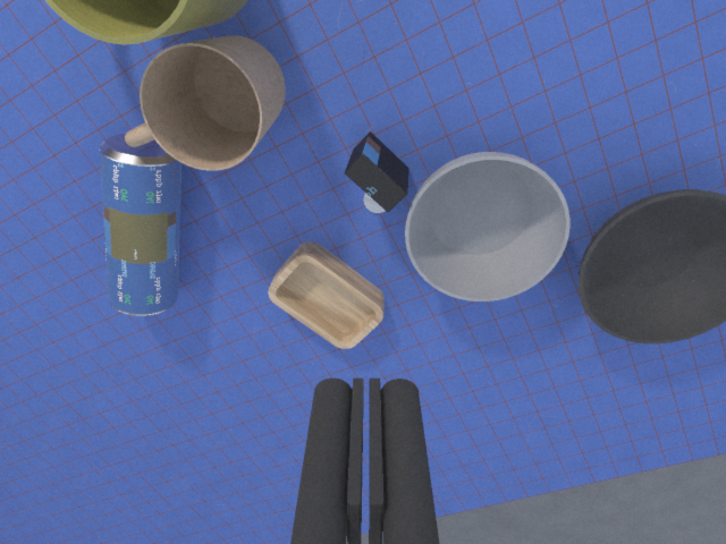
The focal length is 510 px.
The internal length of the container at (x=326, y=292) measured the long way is 0.076 metres.
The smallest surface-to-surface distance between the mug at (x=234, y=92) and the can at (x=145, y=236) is 0.007 metres.
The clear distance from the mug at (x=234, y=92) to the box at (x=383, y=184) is 0.055 metres.
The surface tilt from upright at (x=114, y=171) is 74 deg.
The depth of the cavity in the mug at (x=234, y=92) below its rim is 0.071 metres.
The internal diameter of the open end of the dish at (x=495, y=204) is 0.103 metres.
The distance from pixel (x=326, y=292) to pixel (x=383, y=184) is 0.134 metres.
